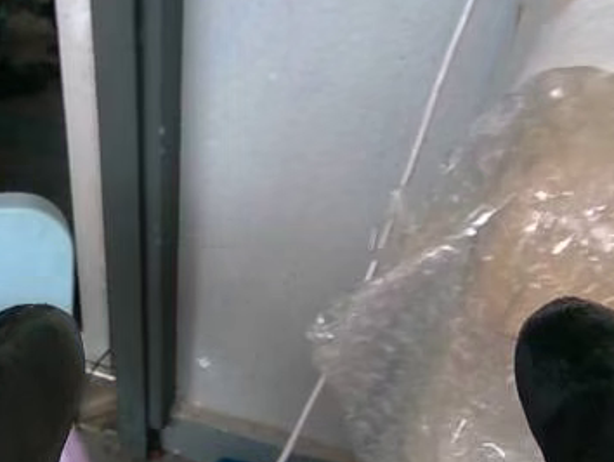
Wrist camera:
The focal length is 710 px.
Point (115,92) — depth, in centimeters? 72.5 cm
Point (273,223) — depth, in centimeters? 77.3 cm
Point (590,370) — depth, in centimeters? 8.3 cm
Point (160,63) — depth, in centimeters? 70.8 cm
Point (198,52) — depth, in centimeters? 71.9 cm
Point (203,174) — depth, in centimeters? 78.1 cm
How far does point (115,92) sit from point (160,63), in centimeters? 5.9 cm
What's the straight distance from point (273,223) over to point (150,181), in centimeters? 14.3 cm
